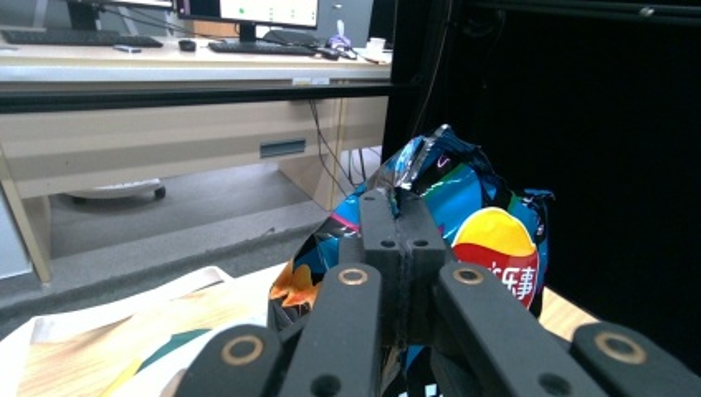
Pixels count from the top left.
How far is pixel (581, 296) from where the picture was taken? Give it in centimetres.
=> I'd estimate 127 cm.
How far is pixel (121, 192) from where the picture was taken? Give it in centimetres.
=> I'd estimate 163 cm.
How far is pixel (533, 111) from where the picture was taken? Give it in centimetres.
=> I'd estimate 129 cm.
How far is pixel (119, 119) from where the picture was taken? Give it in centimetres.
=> I'd estimate 116 cm.
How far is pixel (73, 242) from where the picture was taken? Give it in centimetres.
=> I'd estimate 144 cm.
